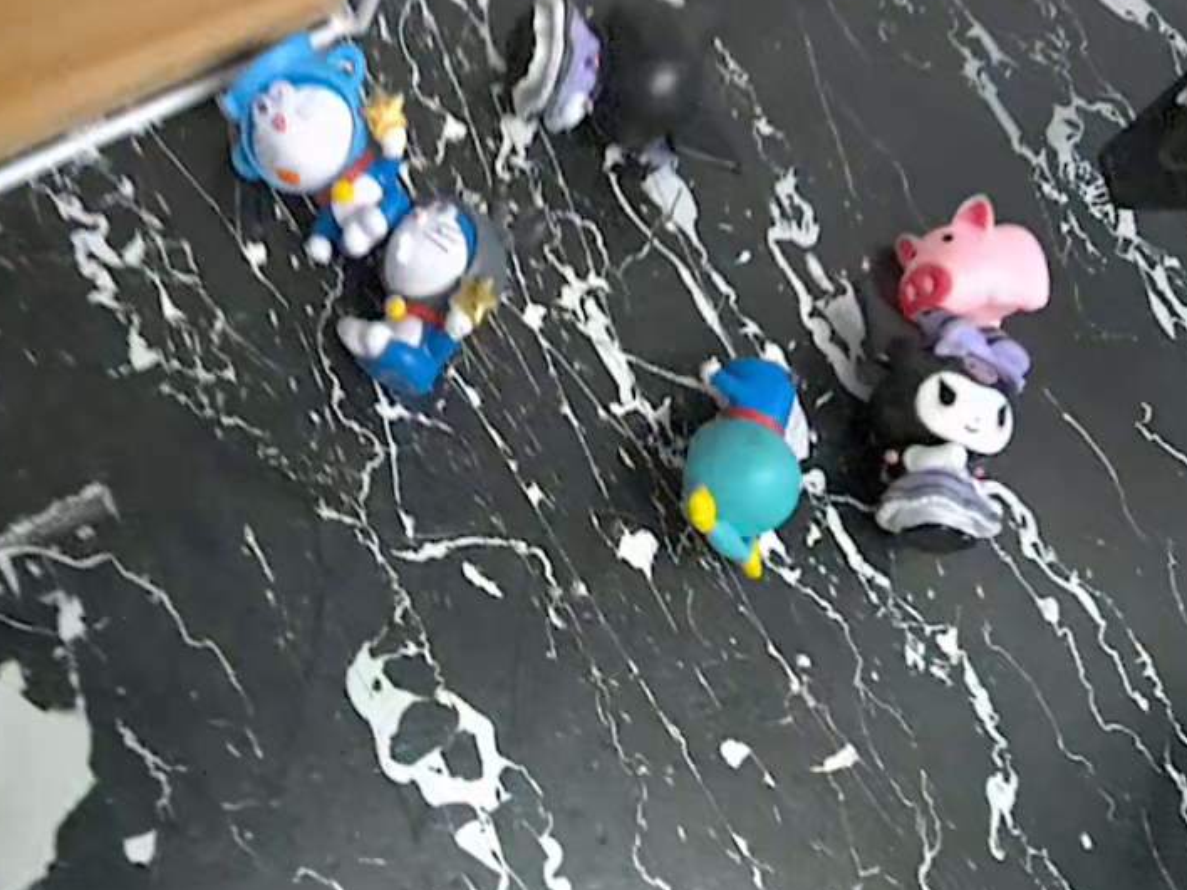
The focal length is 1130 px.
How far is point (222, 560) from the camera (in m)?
0.240
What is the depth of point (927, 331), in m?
0.305
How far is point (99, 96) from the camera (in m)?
0.247
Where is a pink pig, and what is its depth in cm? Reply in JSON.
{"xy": [978, 269], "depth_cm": 31.2}
